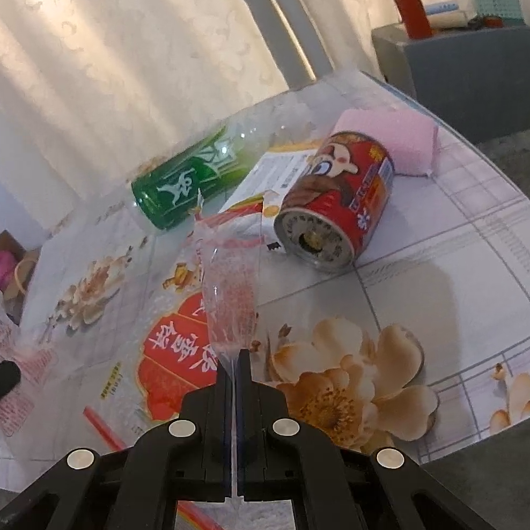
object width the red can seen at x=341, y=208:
0.060 metres
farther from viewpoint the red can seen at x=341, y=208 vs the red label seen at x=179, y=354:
the red can
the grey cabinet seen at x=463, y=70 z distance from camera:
0.626 metres
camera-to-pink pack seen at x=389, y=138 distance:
0.251 metres
